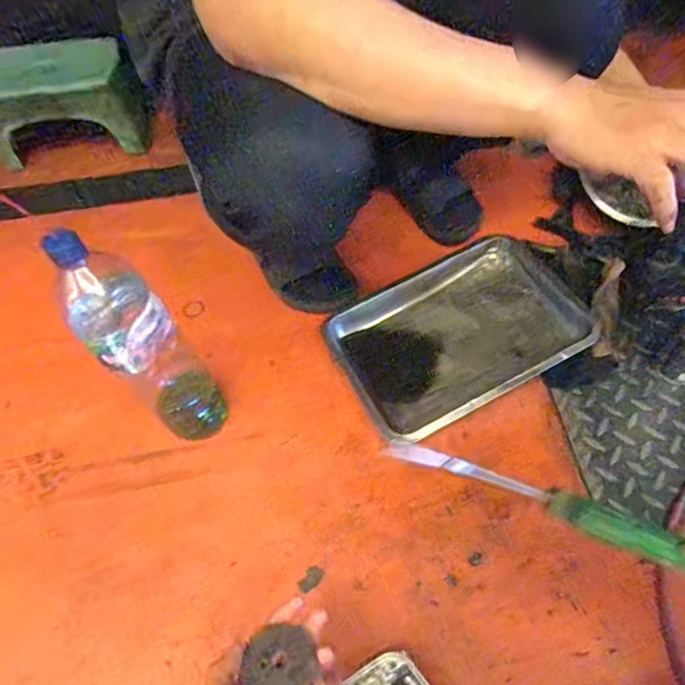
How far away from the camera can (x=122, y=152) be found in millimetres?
1204

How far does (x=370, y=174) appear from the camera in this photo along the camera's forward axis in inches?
36.96

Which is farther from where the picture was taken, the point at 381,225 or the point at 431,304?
the point at 381,225

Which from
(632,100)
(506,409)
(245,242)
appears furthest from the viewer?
(245,242)

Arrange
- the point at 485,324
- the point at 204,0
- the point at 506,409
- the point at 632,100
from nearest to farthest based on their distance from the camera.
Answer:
the point at 632,100 → the point at 204,0 → the point at 506,409 → the point at 485,324

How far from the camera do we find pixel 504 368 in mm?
706

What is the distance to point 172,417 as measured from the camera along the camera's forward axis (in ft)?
2.29

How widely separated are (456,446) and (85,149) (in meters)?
0.98

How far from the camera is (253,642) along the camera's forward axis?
41.2cm

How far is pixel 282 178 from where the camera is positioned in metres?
0.87

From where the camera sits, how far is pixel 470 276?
0.83 meters

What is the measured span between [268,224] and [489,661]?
69.7cm

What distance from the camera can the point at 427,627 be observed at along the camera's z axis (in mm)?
540

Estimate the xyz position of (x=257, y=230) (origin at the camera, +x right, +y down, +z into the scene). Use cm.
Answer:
(-12.5, -16.9, 87.1)

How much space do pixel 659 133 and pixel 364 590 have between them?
20.91 inches

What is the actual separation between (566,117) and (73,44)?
39.11 inches

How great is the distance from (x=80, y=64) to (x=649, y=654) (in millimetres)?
1303

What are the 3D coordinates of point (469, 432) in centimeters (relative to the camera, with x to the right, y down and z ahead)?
(17.2, 12.1, 66.2)

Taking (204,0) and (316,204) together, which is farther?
(316,204)

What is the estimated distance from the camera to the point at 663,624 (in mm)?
493

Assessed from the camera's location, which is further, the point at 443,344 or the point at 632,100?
the point at 443,344

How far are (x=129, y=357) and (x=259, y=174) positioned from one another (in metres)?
0.41

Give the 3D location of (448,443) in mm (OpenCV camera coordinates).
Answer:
(143, 136, 662)
